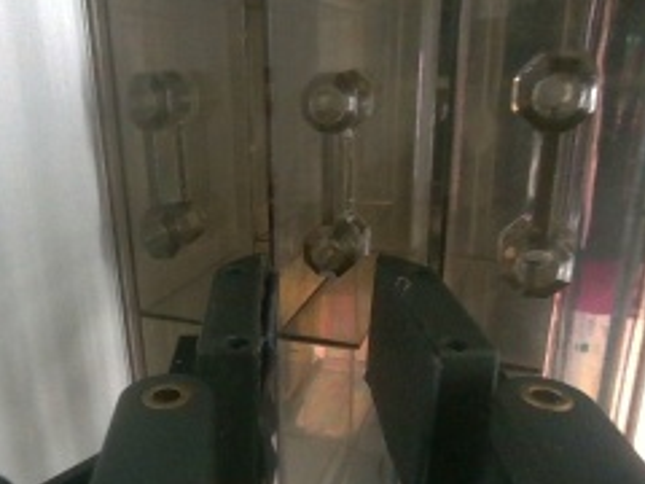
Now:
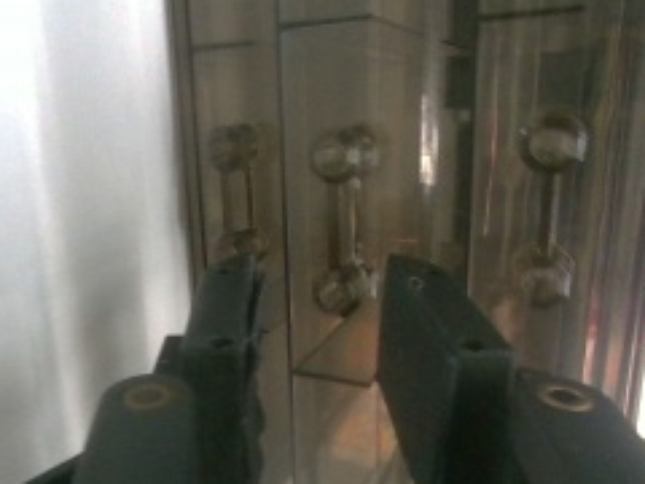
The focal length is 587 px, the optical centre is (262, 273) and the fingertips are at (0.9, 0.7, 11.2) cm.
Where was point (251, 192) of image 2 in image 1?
[182, 155]
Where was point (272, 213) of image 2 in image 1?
[212, 181]
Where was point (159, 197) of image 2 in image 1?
[77, 161]
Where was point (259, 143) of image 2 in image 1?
[192, 96]
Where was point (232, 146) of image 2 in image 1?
[157, 99]
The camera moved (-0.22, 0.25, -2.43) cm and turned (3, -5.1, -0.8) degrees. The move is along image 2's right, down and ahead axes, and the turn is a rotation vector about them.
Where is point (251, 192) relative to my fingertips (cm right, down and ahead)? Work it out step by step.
Match in image 1: (182, 155)
Lens distortion: small
Corrected for the turn = (182, 155) rotated by (-3, 5.1, 0.8) degrees = (237, 187)
Parallax in x = 237 − 251 = -14 px
Pixels from centre = 237 − 262 = -25 px
Depth = (focal length × move right − pixels from centre × move ahead) ÷ parallax = (587 × (-0.22) − (-25) × (-2.43)) ÷ (-14) = (-129.14 − 60.75) ÷ (-14) = -189.89 ÷ (-14) = 13.6 cm
Right of the camera = (x − centre x) × depth ÷ focal length = (251 − 262) × 13.6 ÷ 587 = -0.3 cm
Down from the camera = (y − centre y) × depth ÷ focal length = (192 − 273) × 13.6 ÷ 587 = -1.9 cm
Offset = (right, down, depth) − fingertips = (-0.3, -1.9, 13.6) − (0.9, 0.7, 11.2) = (-1.2, -2.6, 2.4) cm
Between the fingers? no
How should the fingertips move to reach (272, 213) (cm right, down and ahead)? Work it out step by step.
Match in image 1: (212, 181)
Lens distortion: small
Corrected for the turn = (212, 181) rotated by (-3, 5.1, 0.8) degrees = (266, 212)
Parallax in x = 266 − 272 = -6 px, too small to triangulate
Estimated depth ≈ 13.5 cm
Right of the camera = (x − centre x) × depth ÷ focal length = (272 − 262) × 13.5 ÷ 587 = 0.2 cm
Down from the camera = (y − centre y) × depth ÷ focal length = (213 − 273) × 13.5 ÷ 587 = -1.4 cm
Offset = (right, down, depth) − fingertips = (0.2, -1.4, 13.5) − (0.9, 0.7, 11.2) = (-0.7, -2.1, 2.3) cm
Between the fingers? no
